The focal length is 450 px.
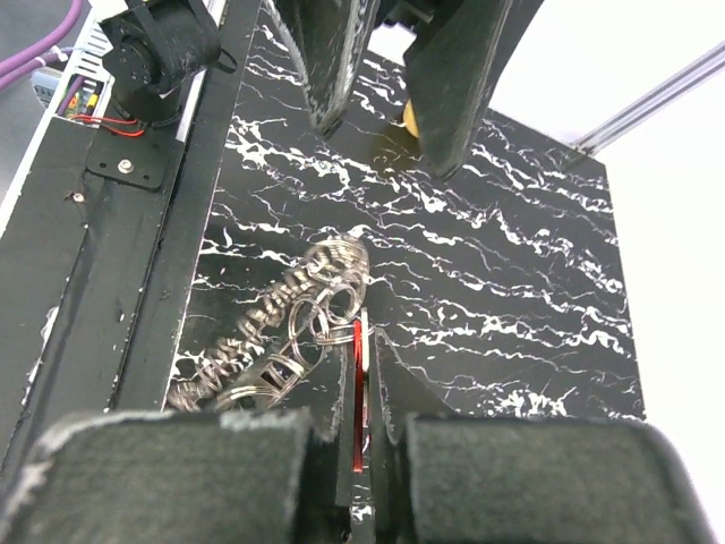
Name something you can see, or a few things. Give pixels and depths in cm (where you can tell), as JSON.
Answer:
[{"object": "marbled black table", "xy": [510, 285], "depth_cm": 65.2}, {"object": "red key", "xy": [359, 421]}, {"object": "keyring", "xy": [293, 319]}]

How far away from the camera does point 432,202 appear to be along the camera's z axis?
0.635 metres

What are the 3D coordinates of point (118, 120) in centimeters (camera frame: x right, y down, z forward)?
(-25.8, -16.2, 45.7)

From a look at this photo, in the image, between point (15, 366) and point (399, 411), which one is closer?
point (399, 411)

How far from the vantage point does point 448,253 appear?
0.617 m

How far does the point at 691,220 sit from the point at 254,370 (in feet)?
2.330

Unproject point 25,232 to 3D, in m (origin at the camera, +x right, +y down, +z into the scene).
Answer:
(-0.307, -0.039, 0.394)

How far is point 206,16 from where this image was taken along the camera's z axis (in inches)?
15.37

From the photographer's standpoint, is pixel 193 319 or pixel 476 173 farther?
pixel 476 173

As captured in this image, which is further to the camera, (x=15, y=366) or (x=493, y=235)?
(x=493, y=235)

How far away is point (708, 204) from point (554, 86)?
0.321 metres

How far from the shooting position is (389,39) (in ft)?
2.327

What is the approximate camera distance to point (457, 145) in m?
0.160

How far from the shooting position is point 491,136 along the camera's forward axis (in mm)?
745

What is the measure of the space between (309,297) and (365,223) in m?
0.134

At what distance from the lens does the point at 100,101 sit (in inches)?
18.35

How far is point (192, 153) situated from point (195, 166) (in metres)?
0.016

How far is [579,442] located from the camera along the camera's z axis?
33mm
